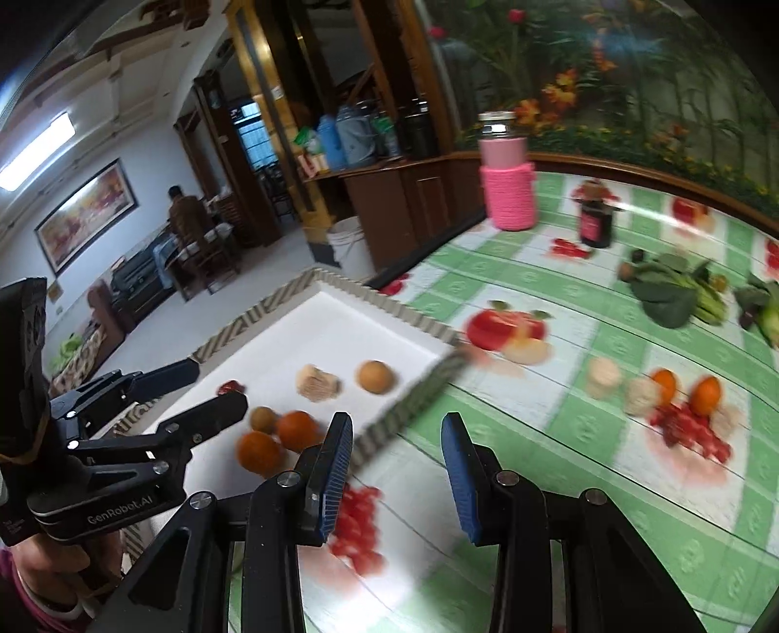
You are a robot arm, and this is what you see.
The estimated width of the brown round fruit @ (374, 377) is 3.0cm.
